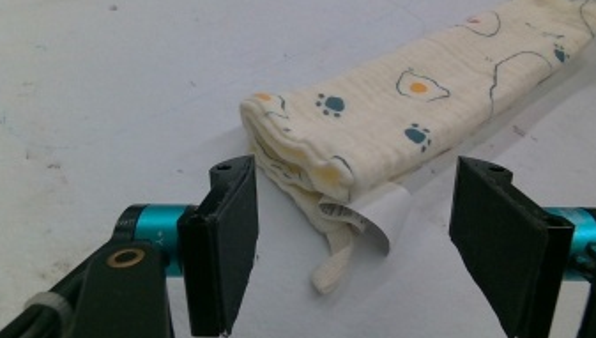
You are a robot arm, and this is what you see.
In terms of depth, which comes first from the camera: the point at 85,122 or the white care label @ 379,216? The white care label @ 379,216.
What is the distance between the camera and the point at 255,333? 14.5 centimetres.
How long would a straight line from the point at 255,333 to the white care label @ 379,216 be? 6.7 centimetres.
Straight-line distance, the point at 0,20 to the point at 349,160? 24.9 centimetres.
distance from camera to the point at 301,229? 17.5 centimetres.
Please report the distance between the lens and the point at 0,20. 25.4 centimetres.
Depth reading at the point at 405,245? 17.4 centimetres.
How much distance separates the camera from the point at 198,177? 18.8 centimetres.
